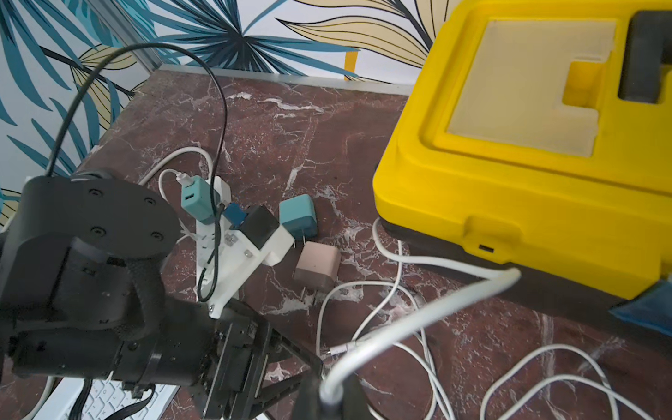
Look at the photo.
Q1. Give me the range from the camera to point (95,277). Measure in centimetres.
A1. 15.1 cm from the camera.

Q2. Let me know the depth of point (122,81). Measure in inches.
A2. It's roughly 27.3 in from the lens.

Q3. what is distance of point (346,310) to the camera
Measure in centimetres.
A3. 32.9 cm.

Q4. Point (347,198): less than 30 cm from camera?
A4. Nope

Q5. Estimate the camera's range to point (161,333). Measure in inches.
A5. That's 8.2 in.

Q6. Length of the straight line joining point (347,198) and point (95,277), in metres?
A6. Approximately 0.280 m.

